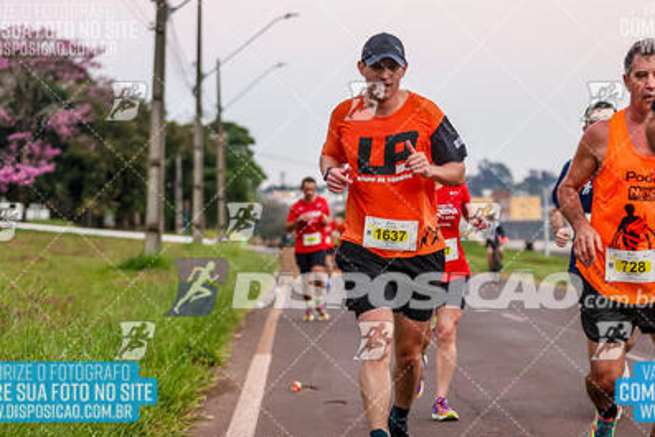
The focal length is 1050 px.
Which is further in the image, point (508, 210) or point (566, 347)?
point (508, 210)

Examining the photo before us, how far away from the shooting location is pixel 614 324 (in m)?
5.58

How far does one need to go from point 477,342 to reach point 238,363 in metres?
3.41

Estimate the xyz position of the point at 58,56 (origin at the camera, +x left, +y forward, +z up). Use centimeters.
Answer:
(957, 3826, 575)

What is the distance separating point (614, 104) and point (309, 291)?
9.82 metres

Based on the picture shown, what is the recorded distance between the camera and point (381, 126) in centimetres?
578

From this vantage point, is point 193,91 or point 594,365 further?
point 193,91

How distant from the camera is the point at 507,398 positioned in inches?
334

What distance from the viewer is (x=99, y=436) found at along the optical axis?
5754 mm

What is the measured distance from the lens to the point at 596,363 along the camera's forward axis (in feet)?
19.1

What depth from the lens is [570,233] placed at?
687 centimetres

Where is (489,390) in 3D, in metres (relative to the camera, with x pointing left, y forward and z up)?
(-1.39, 8.98, -1.48)

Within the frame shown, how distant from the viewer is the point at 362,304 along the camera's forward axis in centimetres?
575

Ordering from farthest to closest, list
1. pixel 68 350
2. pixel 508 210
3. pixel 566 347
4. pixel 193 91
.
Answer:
pixel 508 210 → pixel 193 91 → pixel 566 347 → pixel 68 350

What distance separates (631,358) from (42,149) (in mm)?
36792

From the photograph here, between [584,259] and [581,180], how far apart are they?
0.80 meters

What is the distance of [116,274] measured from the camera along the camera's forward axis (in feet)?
58.3

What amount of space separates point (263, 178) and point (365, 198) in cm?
2611

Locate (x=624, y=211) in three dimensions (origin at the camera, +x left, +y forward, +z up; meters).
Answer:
(-1.61, 5.63, 0.04)

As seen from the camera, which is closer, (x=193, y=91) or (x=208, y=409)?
(x=208, y=409)

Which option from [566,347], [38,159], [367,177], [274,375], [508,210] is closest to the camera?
[367,177]

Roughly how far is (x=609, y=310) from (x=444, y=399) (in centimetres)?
232

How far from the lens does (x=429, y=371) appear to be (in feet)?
34.2
